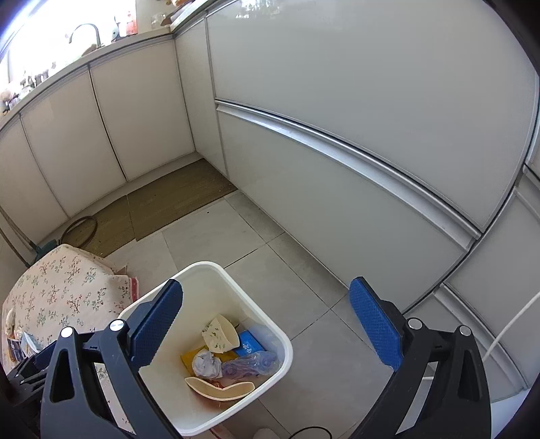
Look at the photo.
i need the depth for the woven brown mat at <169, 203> About 0.859 m
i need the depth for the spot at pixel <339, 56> About 0.208 m
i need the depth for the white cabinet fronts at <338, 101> About 0.258 m
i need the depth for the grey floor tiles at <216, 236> About 0.716 m
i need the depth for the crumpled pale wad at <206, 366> About 0.345 m
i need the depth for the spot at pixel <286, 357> About 0.220 m
